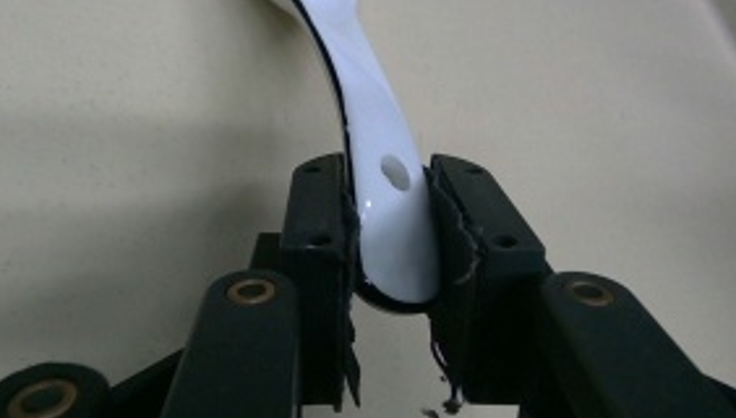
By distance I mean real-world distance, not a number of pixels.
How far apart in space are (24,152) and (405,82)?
3.88 inches

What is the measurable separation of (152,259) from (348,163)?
42 millimetres

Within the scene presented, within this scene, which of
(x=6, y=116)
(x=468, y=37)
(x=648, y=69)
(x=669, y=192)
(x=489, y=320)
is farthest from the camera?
(x=648, y=69)

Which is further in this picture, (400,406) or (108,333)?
(400,406)

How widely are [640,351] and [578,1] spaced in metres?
0.20

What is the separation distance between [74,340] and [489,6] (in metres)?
0.17

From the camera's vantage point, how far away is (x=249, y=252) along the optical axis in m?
0.12

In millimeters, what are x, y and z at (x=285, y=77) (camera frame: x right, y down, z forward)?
(-21, -33, 139)

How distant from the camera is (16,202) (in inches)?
3.82

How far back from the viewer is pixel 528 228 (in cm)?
8.2

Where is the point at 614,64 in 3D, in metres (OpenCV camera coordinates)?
(0.096, -0.057, 0.224)

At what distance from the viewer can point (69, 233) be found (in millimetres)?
99

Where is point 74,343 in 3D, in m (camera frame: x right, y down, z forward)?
(-0.050, 0.023, 0.094)

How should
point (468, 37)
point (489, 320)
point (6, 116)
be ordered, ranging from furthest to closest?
point (468, 37) > point (6, 116) > point (489, 320)

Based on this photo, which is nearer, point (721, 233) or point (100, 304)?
point (100, 304)

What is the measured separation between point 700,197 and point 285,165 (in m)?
0.17

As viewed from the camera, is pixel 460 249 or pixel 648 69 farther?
pixel 648 69

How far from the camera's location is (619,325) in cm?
6.7

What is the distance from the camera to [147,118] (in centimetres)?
11.6

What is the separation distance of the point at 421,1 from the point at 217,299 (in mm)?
139

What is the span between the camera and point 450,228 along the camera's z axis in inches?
3.46

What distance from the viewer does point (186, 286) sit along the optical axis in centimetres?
10.7

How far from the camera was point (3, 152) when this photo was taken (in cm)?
9.9
